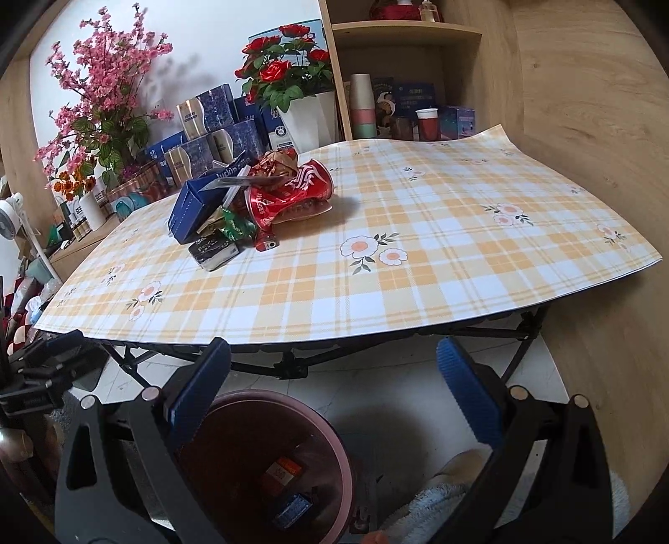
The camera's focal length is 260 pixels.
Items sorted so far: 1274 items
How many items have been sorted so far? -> So far, 1274 items have been sorted.
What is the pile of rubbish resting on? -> The table with the checked cloth
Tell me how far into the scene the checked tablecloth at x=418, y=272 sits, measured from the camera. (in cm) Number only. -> 21.7
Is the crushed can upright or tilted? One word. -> Tilted
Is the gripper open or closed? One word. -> Open
